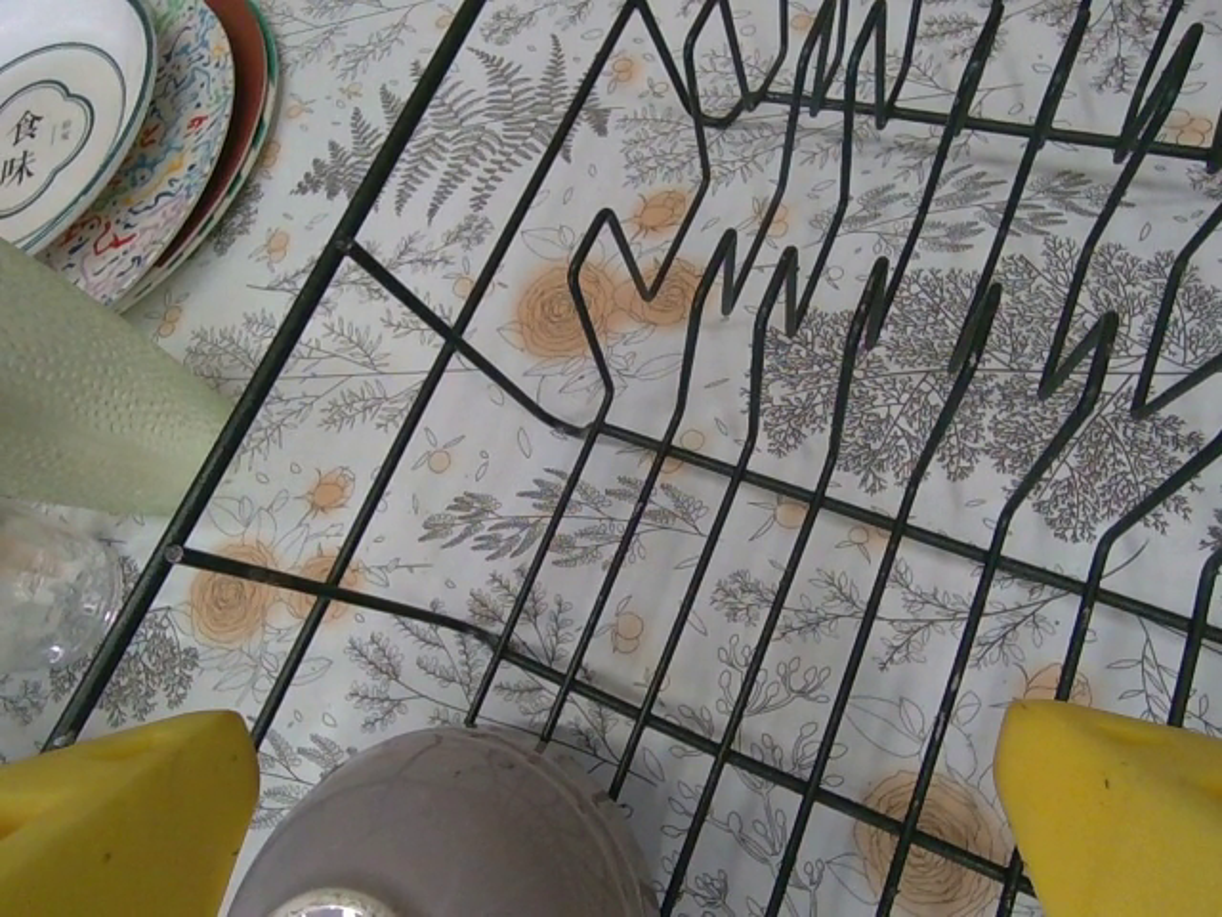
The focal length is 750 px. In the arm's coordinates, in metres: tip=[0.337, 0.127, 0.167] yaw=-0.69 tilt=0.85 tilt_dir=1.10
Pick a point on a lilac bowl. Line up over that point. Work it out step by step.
Lilac bowl: pixel (442, 831)
Going straight down, the gripper lands at: (736, 749)
Gap right in the image ≈ -0.062 m
Gap up in the image ≈ -0.018 m
Image right, in the arm's axes = (cos(yaw), sin(yaw)) = (cos(-0.69), sin(-0.69)) = (0.771, -0.637)
Image up, in the arm's axes = (-sin(yaw), cos(yaw)) = (0.637, 0.771)
Move = gap right * image right + gap up * image up = -0.062 * (0.771, -0.637) + (-0.018) * (0.637, 0.771) = (-0.059, 0.026) m
Goal = tip + move = (0.337, 0.127) + (-0.059, 0.026) = (0.278, 0.153) m
Length of the move = sqrt((-0.059)^2 + 0.026^2) = 0.064 m
Lined up to begin with (within 0.02 m)? 0.064 >= 0.02, so no
